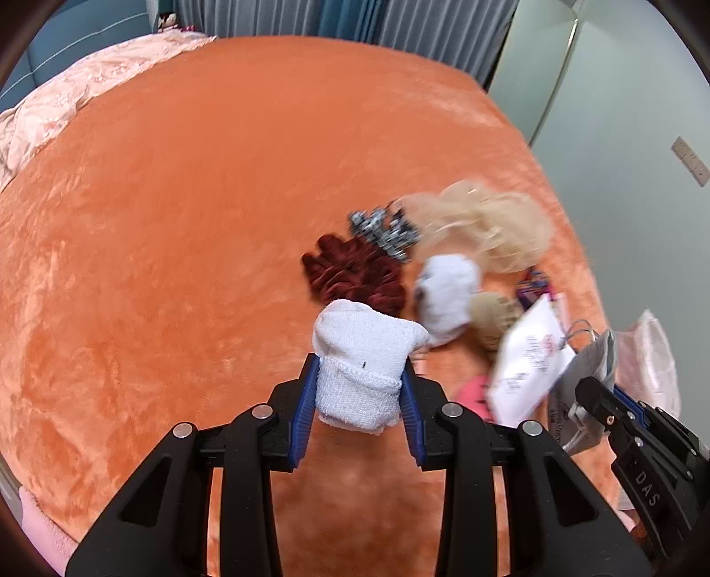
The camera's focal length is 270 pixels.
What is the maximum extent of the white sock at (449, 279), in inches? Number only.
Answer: 2.9
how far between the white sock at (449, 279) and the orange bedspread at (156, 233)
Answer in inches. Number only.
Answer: 11.0
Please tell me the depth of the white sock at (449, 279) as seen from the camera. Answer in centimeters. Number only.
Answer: 19.7
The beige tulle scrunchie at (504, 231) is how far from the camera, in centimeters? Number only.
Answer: 23.4
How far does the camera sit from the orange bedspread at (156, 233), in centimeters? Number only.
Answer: 22.1
